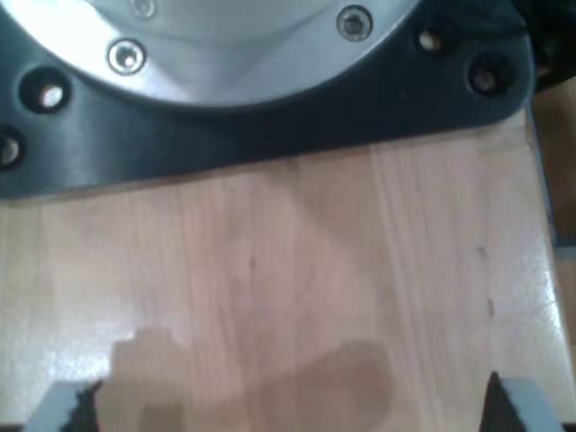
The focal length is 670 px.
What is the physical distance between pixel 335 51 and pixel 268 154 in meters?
0.03

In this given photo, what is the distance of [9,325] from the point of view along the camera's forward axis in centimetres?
17.0

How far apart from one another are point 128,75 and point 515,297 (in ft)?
0.36

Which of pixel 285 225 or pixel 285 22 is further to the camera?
pixel 285 225

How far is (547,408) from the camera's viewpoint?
113mm

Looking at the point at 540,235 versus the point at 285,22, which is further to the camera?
the point at 540,235

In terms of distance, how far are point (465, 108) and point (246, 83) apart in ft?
0.19

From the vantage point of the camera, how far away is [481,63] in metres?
0.17

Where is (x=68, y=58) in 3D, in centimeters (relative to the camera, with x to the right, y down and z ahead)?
(-5.0, -3.6, 15.5)

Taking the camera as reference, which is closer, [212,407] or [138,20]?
[138,20]

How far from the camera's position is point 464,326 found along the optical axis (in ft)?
0.57

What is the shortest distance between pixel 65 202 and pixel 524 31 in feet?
0.41

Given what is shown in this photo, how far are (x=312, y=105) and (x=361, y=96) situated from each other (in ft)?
0.04

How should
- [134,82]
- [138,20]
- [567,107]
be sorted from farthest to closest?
[567,107] → [134,82] → [138,20]

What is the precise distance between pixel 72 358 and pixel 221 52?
88 mm

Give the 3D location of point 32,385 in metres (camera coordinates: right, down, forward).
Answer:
(-0.063, 0.042, 0.170)

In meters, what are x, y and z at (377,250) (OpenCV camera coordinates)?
(0.023, 0.009, 0.173)

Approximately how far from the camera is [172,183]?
173 millimetres

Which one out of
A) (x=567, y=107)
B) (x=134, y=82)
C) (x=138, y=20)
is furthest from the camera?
(x=567, y=107)

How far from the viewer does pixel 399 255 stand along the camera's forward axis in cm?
17.3

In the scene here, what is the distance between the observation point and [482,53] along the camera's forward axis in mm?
171

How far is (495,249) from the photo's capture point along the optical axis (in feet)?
0.57

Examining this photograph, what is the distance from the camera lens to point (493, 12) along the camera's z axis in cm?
17.0
